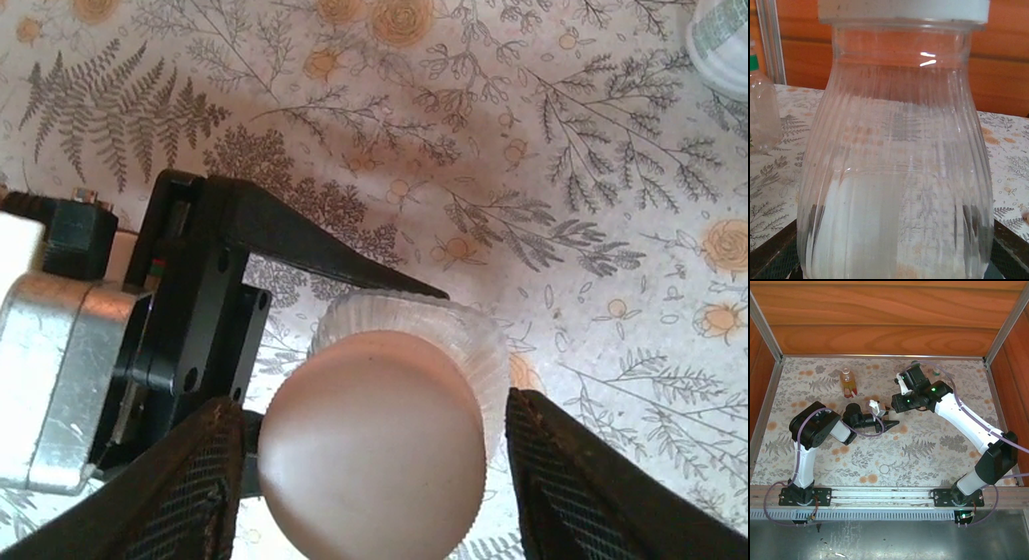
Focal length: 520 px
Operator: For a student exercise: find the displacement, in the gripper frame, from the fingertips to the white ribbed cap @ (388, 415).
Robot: right: 0.2 cm, then up: 0.9 cm, then back: 0.8 cm
